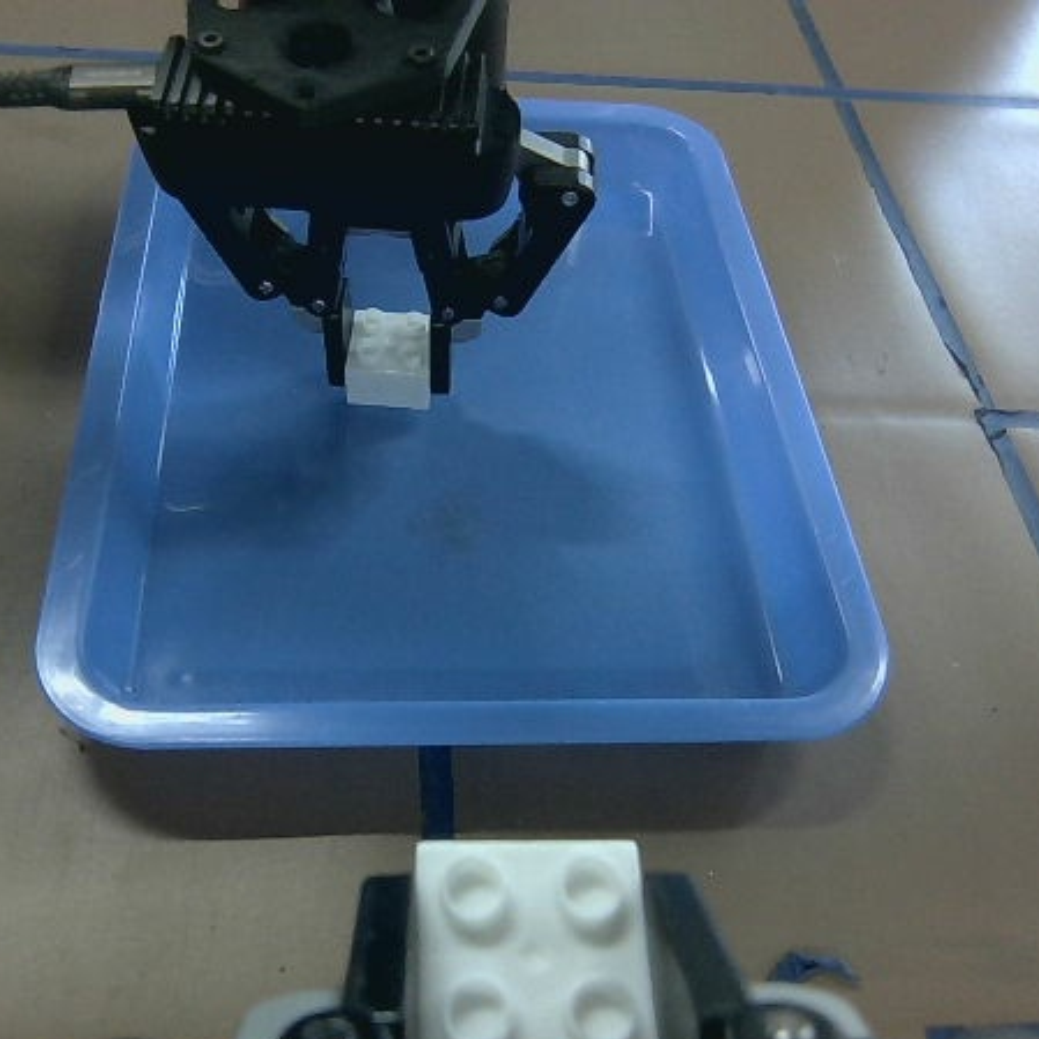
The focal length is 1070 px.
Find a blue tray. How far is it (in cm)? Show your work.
Location: (600, 549)
Edges: (81, 428), (810, 420)
Size in the image = √((810 - 81)² + (428 - 420)²) = 729 px
Physical size ≈ 26.1 cm
Depth = focal length · physical size / size in the image = 1070 · 26.1 / 729 = 38.3 cm
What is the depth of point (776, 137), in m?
0.565
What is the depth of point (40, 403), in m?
0.417
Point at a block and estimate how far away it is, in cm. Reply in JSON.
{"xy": [528, 954], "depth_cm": 14.0}
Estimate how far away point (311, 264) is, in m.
0.346
